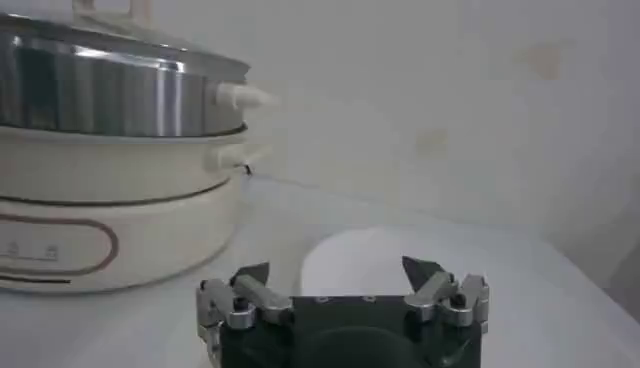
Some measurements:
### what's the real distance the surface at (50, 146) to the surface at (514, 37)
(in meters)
approximately 0.661 meters

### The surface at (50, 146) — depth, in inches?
approximately 9.3 inches

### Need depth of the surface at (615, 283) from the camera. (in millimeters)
approximately 633 millimeters

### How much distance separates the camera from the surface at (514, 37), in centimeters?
approximately 55.5 centimeters

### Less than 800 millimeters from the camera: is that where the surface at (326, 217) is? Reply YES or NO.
YES

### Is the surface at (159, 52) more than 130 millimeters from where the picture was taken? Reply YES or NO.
YES

